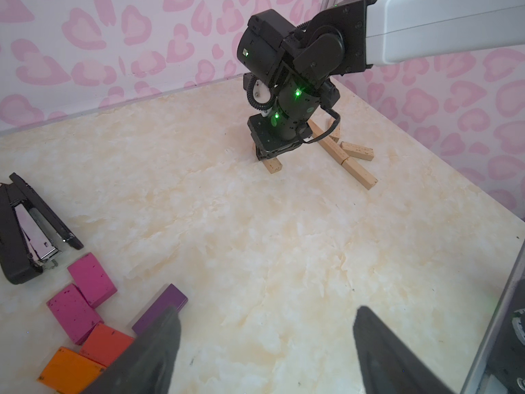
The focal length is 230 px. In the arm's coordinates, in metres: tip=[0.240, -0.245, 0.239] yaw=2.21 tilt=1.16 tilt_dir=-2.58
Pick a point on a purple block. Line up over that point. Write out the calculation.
Purple block: at (172, 297)
Spot straight below the gripper: (232, 363)
Gap right in the picture ≈ -0.083 m
Gap up in the picture ≈ 0.061 m
Picture right, in the arm's axes = (cos(yaw), sin(yaw)) = (cos(2.21), sin(2.21)) = (-0.597, 0.803)
Picture up, in the arm's axes = (-sin(yaw), cos(yaw)) = (-0.803, -0.597)
Move = gap right * picture right + gap up * picture up = -0.083 * (-0.597, 0.803) + 0.061 * (-0.803, -0.597) = (0.001, -0.103) m
Target = tip + move = (0.240, -0.245) + (0.001, -0.103) = (0.241, -0.348) m
Length of the move = sqrt(0.001^2 + (-0.103)^2) = 0.103 m
Already lined up (within 0.02 m)? 0.103 >= 0.02, so no
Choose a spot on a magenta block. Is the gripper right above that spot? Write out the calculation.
Magenta block: at (76, 315)
Spot straight below the gripper: (232, 363)
Gap right in the picture ≈ -0.181 m
Gap up in the picture ≈ 0.038 m
Picture right, in the arm's axes = (cos(yaw), sin(yaw)) = (cos(2.21), sin(2.21)) = (-0.597, 0.803)
Picture up, in the arm's axes = (-sin(yaw), cos(yaw)) = (-0.803, -0.597)
Move = gap right * picture right + gap up * picture up = -0.181 * (-0.597, 0.803) + 0.038 * (-0.803, -0.597) = (0.078, -0.168) m
Target = tip + move = (0.240, -0.245) + (0.078, -0.168) = (0.318, -0.413) m
Length of the move = sqrt(0.078^2 + (-0.168)^2) = 0.185 m
Lined up (within 0.02 m)? 0.185 >= 0.02, so no
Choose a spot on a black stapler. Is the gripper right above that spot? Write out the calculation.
Black stapler: at (25, 249)
Spot straight below the gripper: (232, 363)
Gap right in the picture ≈ -0.263 m
Gap up in the picture ≈ 0.102 m
Picture right, in the arm's axes = (cos(yaw), sin(yaw)) = (cos(2.21), sin(2.21)) = (-0.597, 0.803)
Picture up, in the arm's axes = (-sin(yaw), cos(yaw)) = (-0.803, -0.597)
Move = gap right * picture right + gap up * picture up = -0.263 * (-0.597, 0.803) + 0.102 * (-0.803, -0.597) = (0.075, -0.272) m
Target = tip + move = (0.240, -0.245) + (0.075, -0.272) = (0.315, -0.517) m
Length of the move = sqrt(0.075^2 + (-0.272)^2) = 0.282 m
Lined up (within 0.02 m)? 0.282 >= 0.02, so no
